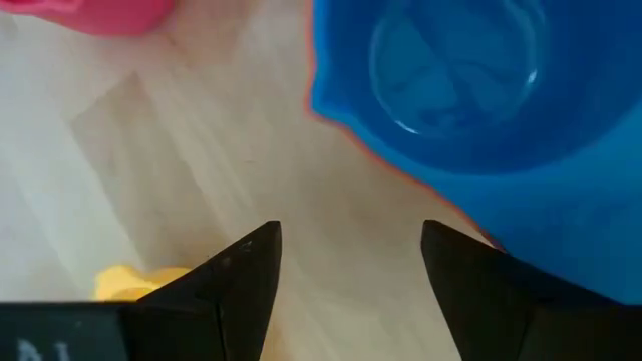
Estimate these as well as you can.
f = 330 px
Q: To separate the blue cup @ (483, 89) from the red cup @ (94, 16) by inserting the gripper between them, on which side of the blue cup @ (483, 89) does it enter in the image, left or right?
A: left
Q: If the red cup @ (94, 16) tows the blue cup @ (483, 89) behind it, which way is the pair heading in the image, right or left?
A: left
